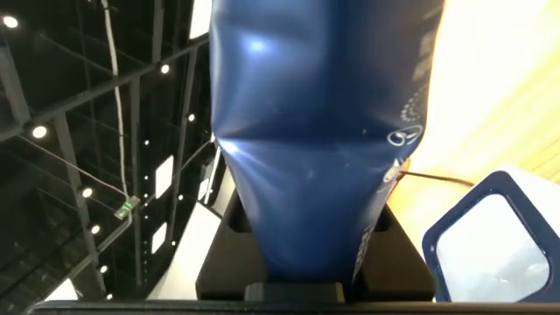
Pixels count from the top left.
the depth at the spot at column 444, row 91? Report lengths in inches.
16.1 in
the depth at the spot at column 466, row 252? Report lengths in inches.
7.9 in
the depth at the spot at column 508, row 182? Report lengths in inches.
7.4 in
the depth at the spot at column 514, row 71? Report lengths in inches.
14.2 in
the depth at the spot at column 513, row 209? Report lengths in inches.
7.1 in
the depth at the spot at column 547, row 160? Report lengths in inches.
10.7 in
